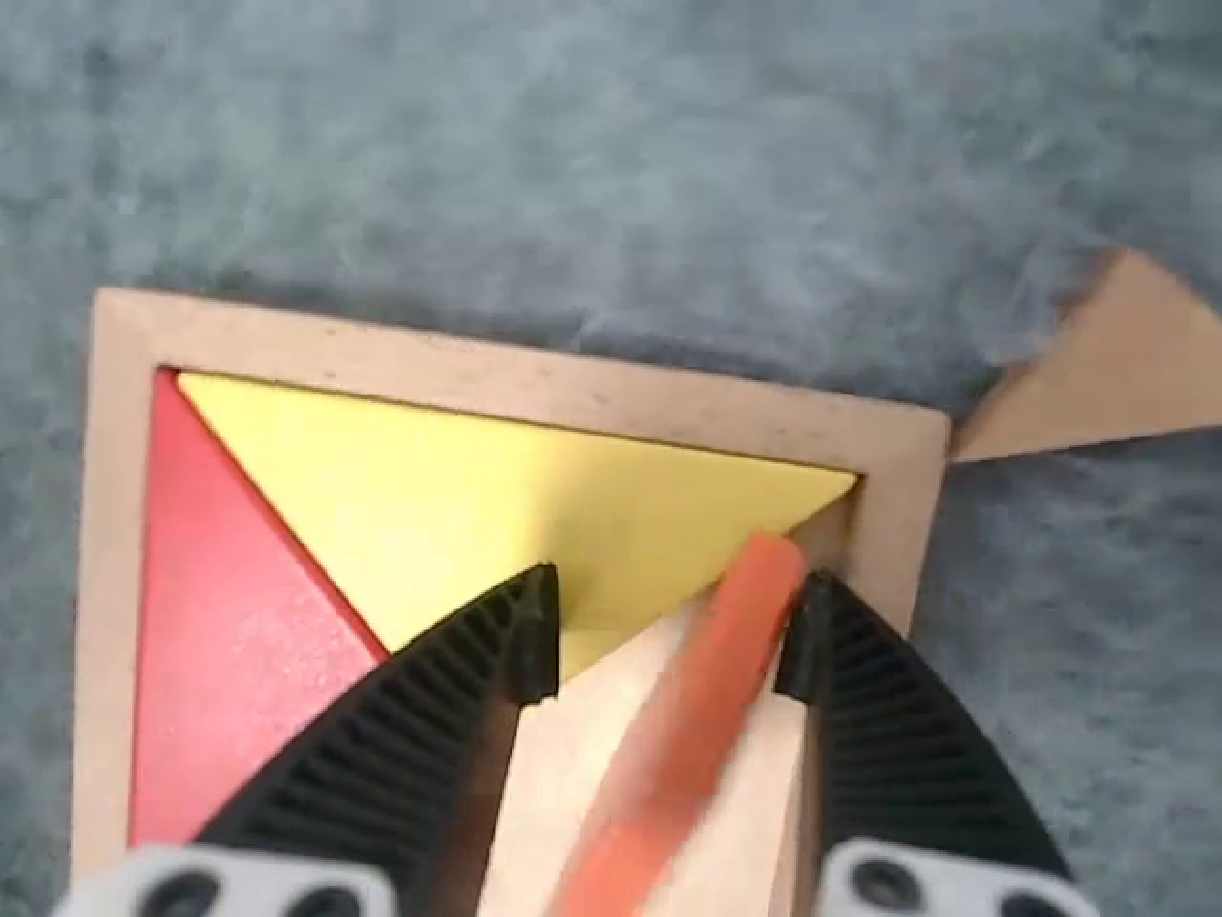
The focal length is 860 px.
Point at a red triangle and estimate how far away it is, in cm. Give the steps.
Pixel: (252, 640)
Endpoints: (142, 607), (357, 618)
Size in pixels = √((357 − 142)² + (618 − 607)²) = 215 px
Real size ≈ 3.5 cm
Depth = focal length × real size / size in pixels = 860 × 3.5 / 215 = 14.0 cm
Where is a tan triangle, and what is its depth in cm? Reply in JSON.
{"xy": [1131, 367], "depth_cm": 11.3}
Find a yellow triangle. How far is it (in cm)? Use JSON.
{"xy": [417, 505], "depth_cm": 12.9}
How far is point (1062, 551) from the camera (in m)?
0.125
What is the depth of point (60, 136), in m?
0.134
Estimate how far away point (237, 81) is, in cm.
12.9
